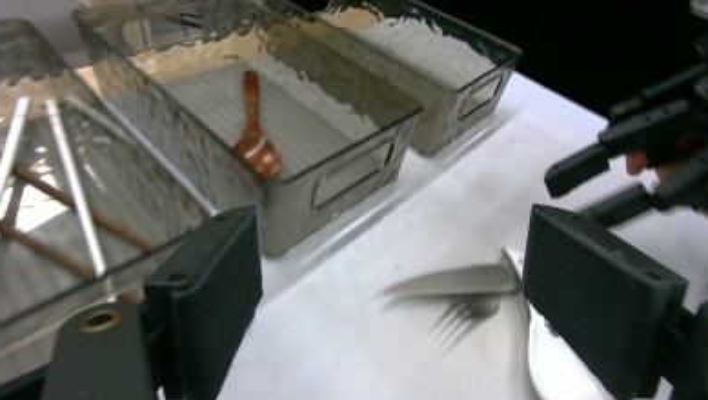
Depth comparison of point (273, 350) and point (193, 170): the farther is point (193, 170).
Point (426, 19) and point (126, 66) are 34.3 cm apart.
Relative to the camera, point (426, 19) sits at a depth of 48.2 cm.
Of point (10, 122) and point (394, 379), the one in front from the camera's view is point (394, 379).
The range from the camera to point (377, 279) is 28.5 cm.
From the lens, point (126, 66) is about 29.3 cm away.
